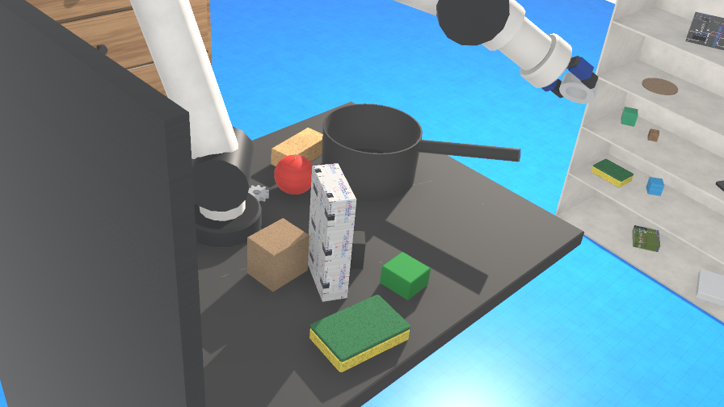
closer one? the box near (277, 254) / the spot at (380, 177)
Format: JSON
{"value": "box near (277, 254)"}
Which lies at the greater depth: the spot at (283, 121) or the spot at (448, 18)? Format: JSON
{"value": "spot at (283, 121)"}
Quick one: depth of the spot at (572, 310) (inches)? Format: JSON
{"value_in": 86}
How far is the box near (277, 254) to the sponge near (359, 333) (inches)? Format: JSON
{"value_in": 6}
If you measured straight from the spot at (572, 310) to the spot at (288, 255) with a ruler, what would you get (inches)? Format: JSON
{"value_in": 52}
